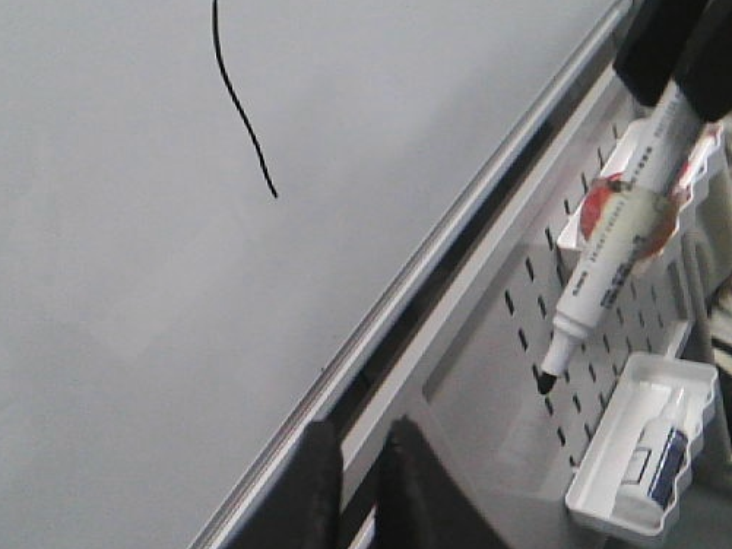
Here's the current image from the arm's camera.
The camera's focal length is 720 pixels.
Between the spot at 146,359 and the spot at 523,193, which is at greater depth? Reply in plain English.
The more distant is the spot at 523,193.
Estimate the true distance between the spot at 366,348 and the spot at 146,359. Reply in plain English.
About 5.5 in.
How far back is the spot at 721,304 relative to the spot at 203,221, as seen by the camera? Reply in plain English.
The spot at 721,304 is 28.0 in farther back.
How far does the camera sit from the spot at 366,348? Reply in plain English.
About 16.2 in from the camera.
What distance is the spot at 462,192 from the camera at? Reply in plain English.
That's 18.9 in.
